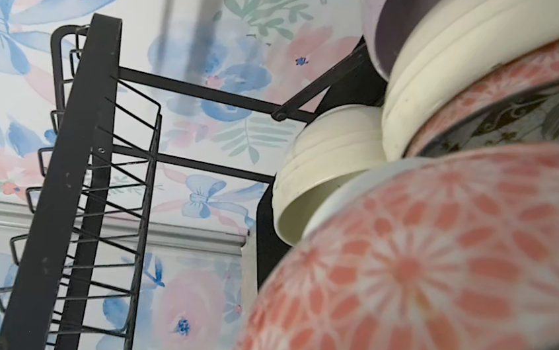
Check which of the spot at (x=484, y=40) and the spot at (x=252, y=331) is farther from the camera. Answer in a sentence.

The spot at (x=484, y=40) is further.

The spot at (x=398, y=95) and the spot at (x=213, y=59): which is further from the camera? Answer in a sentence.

It would be the spot at (x=213, y=59).

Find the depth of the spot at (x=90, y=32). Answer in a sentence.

The camera is 9.8 inches from the spot at (x=90, y=32).

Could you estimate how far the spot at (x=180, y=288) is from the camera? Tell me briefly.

Depth: 30.1 inches.

